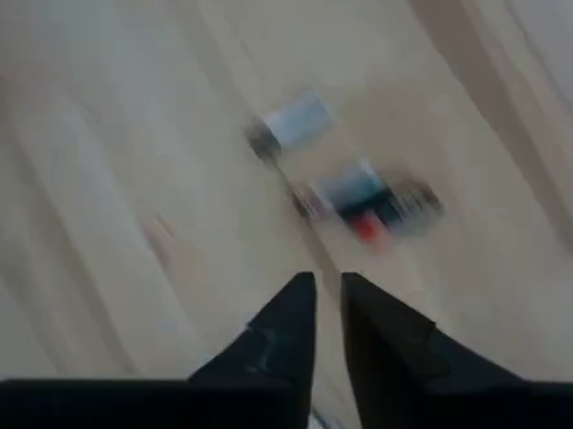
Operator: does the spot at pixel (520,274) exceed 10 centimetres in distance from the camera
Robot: yes
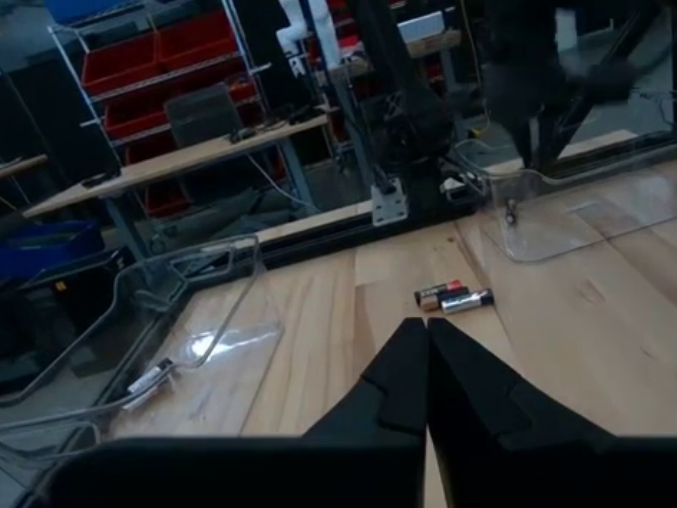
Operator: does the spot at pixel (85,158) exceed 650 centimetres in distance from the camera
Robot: no
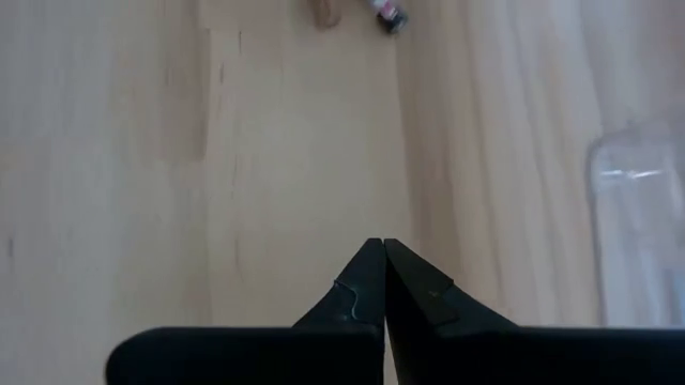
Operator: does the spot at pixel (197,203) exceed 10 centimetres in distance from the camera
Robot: yes
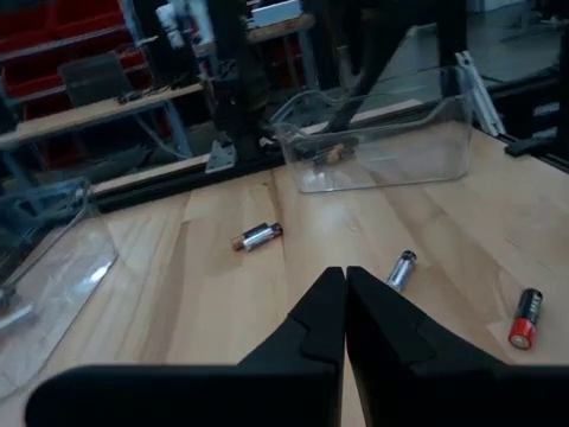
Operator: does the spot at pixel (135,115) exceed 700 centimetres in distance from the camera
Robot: no
